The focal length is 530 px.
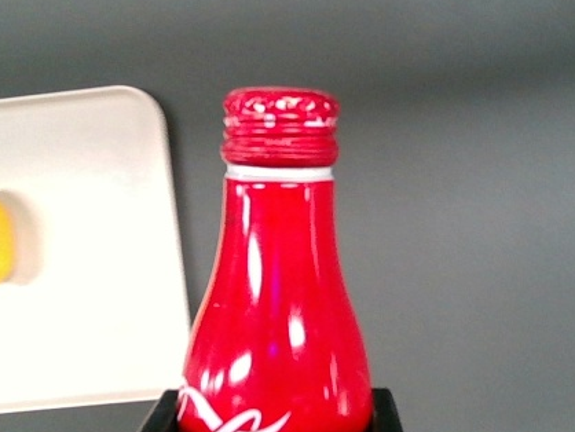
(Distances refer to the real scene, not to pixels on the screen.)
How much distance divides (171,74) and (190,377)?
36.2cm

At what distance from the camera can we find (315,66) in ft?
1.46

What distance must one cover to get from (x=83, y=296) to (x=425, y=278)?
0.964 feet

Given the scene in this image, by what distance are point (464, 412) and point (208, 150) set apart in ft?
1.04

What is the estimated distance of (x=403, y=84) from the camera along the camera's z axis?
44.3 cm

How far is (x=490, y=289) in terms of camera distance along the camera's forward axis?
44.7 centimetres

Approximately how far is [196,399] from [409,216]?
0.35m

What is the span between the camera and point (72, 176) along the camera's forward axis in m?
0.45

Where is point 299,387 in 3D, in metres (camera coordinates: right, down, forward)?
(0.003, 0.040, 0.122)

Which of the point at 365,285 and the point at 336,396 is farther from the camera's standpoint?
the point at 365,285

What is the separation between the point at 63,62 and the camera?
45.1cm

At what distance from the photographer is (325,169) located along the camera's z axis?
0.13 metres

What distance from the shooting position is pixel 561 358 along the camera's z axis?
448 millimetres

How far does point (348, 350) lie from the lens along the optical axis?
0.427 feet

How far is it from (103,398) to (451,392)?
304 millimetres

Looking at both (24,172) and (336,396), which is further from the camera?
(24,172)

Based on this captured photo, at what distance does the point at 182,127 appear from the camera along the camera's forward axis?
17.73 inches

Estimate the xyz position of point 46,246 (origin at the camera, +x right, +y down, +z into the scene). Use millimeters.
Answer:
(-206, 27, 456)

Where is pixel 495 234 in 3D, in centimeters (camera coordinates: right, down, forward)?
(17.8, 1.6, 44.5)

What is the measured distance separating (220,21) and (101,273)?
235mm
